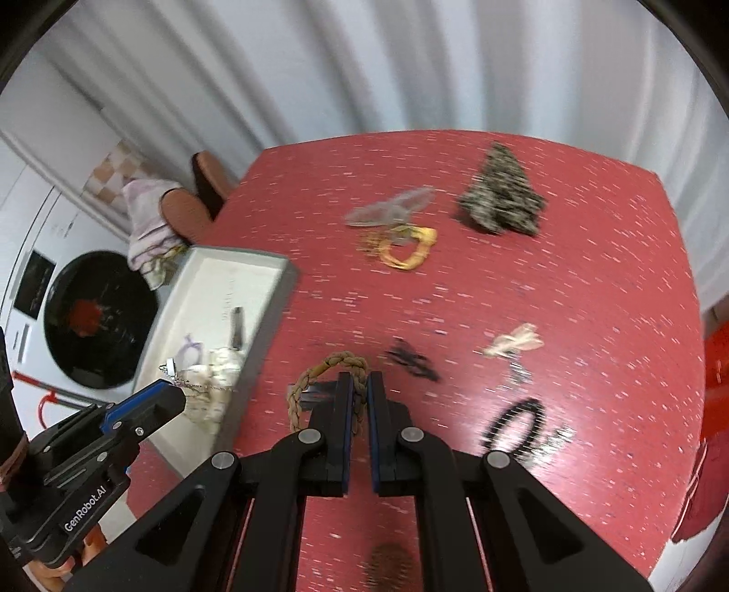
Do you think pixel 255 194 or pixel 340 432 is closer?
pixel 340 432

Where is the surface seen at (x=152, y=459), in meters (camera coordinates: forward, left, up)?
(0.284, 0.298, -0.215)

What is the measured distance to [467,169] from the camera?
302 mm

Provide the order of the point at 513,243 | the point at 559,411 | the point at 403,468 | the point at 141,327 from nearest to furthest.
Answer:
the point at 403,468 → the point at 559,411 → the point at 513,243 → the point at 141,327

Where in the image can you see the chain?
(190, 385)

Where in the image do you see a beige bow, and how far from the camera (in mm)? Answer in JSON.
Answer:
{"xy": [515, 342], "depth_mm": 211}

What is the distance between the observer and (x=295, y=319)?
29.5 centimetres

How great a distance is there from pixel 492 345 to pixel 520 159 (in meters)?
0.257

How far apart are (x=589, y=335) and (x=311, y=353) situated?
26.9 cm

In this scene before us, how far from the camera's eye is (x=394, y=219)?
0.277 meters

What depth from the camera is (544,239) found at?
0.778 feet

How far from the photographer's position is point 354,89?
1.270 ft

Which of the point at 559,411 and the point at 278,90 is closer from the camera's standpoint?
the point at 559,411

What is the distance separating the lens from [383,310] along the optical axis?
26.6cm

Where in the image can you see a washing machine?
[91,319]

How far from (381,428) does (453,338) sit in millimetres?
171

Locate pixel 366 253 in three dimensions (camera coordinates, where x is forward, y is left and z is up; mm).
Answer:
(298, -9, 61)

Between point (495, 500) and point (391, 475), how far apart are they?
0.029 meters

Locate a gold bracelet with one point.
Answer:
[406, 248]

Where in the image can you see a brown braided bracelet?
[329,362]

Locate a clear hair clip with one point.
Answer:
(392,207)

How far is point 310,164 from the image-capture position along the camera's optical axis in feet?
1.335

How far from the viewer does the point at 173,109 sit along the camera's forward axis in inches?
17.77
